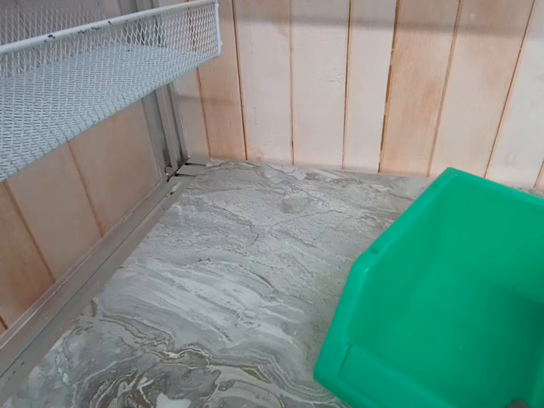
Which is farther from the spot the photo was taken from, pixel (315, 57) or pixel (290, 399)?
pixel (315, 57)
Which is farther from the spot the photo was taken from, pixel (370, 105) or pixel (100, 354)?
pixel (370, 105)
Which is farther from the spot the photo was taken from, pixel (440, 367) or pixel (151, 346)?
pixel (151, 346)
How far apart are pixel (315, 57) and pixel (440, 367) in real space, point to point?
34.5 centimetres
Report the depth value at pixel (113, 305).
30.3 centimetres
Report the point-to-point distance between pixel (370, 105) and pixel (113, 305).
34.1 centimetres
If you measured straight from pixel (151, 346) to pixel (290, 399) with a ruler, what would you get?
10.6 centimetres
